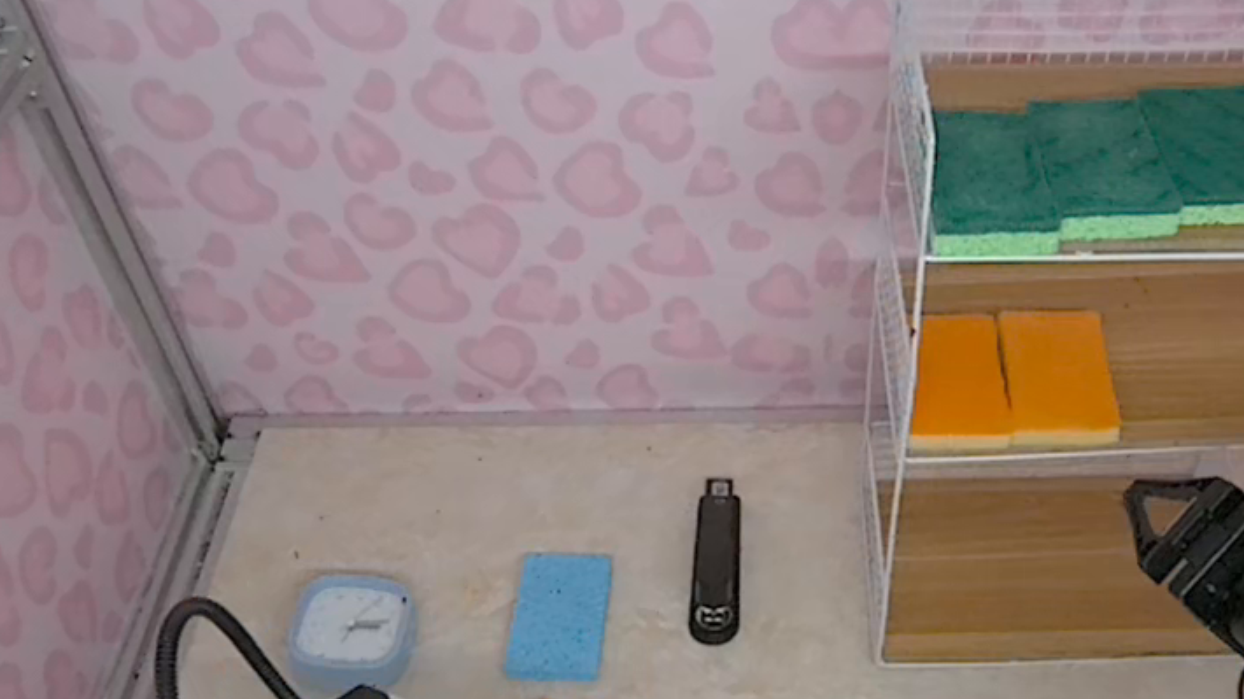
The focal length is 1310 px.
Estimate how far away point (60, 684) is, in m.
1.045
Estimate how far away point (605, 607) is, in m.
1.087
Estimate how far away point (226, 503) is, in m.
1.196
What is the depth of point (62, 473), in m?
1.045
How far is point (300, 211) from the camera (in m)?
1.091
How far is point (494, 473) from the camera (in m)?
1.195
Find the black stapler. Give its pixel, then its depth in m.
(717, 566), 1.082 m
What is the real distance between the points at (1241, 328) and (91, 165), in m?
0.884
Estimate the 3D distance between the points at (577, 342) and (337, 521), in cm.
26.7
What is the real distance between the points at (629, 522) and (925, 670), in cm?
29.4
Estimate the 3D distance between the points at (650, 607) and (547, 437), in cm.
23.1
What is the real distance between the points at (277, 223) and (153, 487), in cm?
28.0
